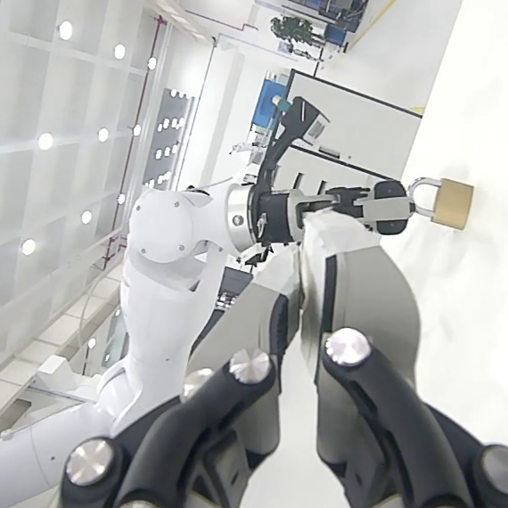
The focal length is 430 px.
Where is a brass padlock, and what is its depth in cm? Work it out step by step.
Location: (449, 209)
Edge pixels: (432, 221), (445, 178)
Size in pixels = sqrt((445 - 432)^2 + (221 - 178)^2) = 45 px
Actual size ≈ 4.5 cm
Distance from the camera = focal length * actual size / size in pixels = 430 * 4.5 / 45 = 43.0 cm
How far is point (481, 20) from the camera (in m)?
0.52
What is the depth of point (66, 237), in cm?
592.5
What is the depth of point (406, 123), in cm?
264.9
